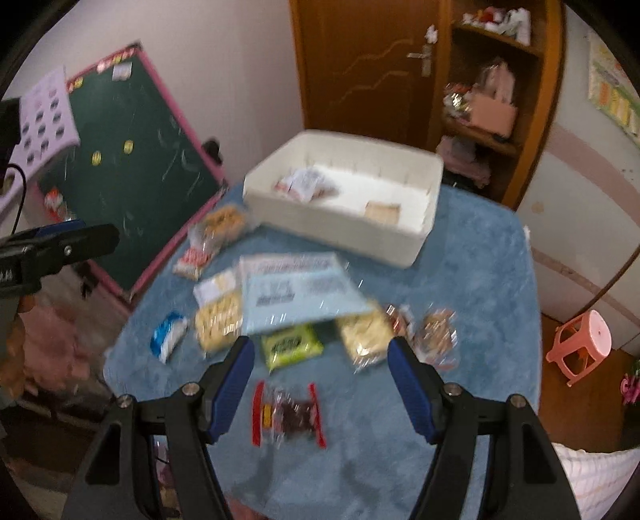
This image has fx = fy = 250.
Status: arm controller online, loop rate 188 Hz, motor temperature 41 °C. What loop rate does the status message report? The reported loop rate is 188 Hz.
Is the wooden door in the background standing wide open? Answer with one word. No
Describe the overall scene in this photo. A table with a blue cover holds several packaged snacks and a white rectangular container with a couple of items inside. Dark gripper fingers with blue pads reach in from the bottom of the view. Behind the table are a pink-framed chalkboard, a brown wooden door, open shelves and a small pink stool.
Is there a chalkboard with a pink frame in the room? Yes, there is one.
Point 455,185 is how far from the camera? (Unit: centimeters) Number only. 97.2
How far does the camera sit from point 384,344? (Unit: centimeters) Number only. 27.2
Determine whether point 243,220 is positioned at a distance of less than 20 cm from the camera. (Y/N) N
